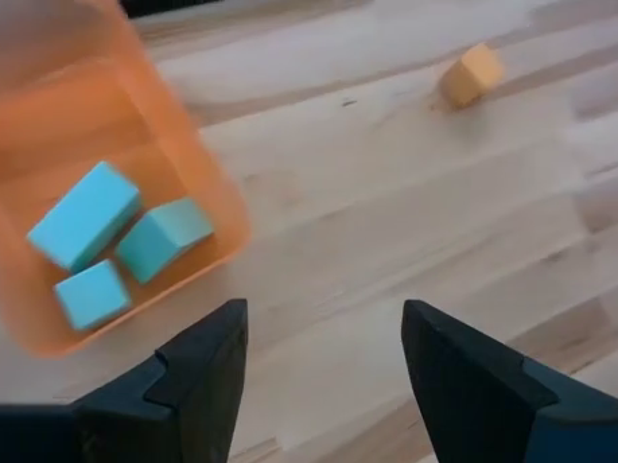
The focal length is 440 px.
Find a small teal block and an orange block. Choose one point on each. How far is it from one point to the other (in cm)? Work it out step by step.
Small teal block: at (78, 228), depth ≈ 24.9 cm
Orange block: at (473, 76), depth ≈ 33.0 cm
Offset in the image plane ≈ 28.6 cm
Depth offset = 33.0 - 24.9 = 8.1 cm
Total distance = sqrt(offset in the image plane^2 + depth offset^2) = sqrt(28.6^2 + 8.1^2) = 29.7 cm
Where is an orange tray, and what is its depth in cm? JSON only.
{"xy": [15, 82], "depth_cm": 28.4}
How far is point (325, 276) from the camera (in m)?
0.306
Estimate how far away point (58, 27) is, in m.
0.269
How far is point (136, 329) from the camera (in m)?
0.274
